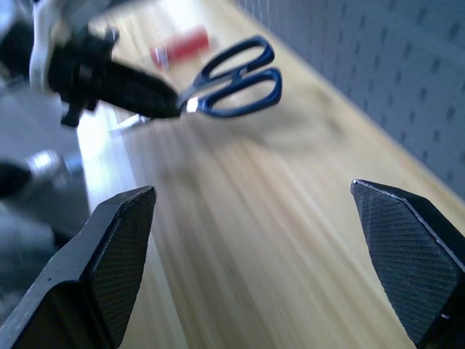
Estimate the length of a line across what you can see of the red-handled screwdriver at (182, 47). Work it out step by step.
Physical size ≈ 8.8 cm
Opposite edges: (153, 60), (208, 37)
Size in pixels = √((208 − 153)² + (60 − 37)²) = 60 px
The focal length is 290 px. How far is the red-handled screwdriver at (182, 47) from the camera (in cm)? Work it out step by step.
Depth = focal length × physical size ÷ size in pixels = 290 × 8.8 ÷ 60 = 42.5 cm
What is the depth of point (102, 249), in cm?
6.5
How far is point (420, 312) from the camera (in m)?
0.068
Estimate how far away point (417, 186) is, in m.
0.229
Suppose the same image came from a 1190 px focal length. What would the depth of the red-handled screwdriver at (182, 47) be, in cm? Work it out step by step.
Depth = focal length × physical size ÷ size in pixels = 1190 × 8.8 ÷ 60 = 174.5 cm
